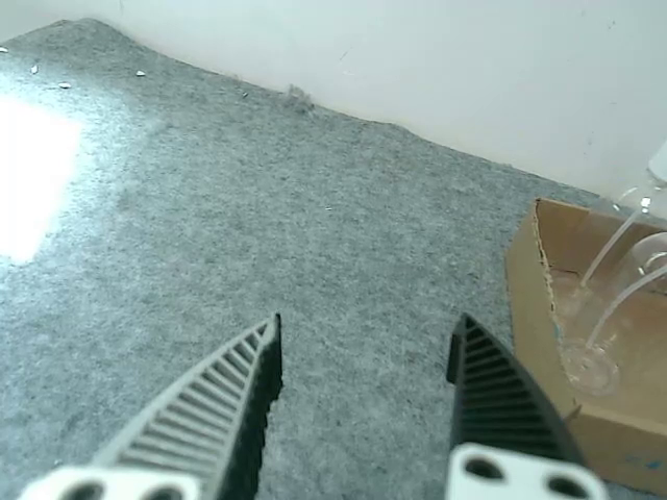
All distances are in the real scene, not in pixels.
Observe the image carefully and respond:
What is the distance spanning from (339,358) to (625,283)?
0.494ft

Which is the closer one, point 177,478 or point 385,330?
point 177,478

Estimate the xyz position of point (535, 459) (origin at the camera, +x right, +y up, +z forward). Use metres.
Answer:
(0.032, -0.033, 0.076)

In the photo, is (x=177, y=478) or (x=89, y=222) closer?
(x=177, y=478)

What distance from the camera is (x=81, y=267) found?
0.282 meters

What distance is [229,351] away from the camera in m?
0.107

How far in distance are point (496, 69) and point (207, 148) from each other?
25.0cm

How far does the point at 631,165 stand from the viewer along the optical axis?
0.408m

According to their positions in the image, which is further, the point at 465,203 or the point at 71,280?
the point at 465,203

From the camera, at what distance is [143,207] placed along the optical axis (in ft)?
1.070

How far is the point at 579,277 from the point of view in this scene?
0.337 metres

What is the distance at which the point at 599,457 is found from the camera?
0.221 metres

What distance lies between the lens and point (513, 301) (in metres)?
0.306

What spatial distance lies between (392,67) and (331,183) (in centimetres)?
13.4

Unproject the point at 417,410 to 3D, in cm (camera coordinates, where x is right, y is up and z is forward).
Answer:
(4.4, -8.3, 24.6)

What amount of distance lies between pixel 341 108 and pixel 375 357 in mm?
284

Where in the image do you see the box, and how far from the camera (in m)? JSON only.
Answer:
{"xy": [584, 417], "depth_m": 0.203}

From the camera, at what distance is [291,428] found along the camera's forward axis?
23.0 centimetres
